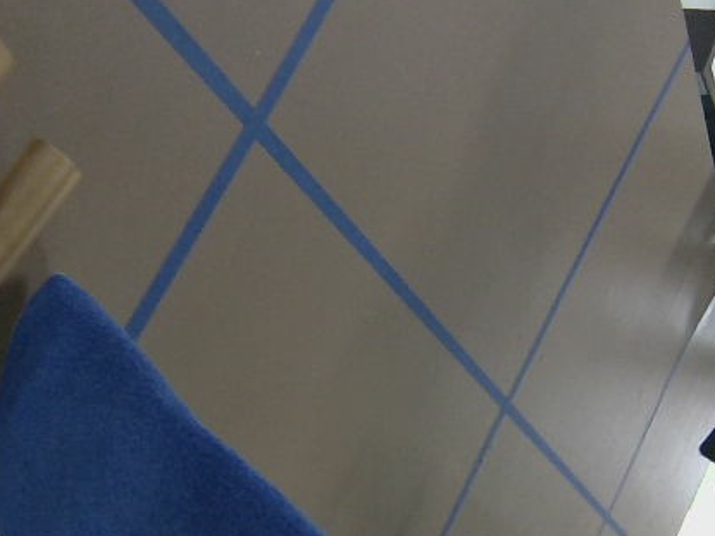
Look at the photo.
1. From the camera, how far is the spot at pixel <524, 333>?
roughly 27.3 inches
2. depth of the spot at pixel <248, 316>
roughly 16.7 inches
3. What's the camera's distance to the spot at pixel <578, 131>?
roughly 26.5 inches
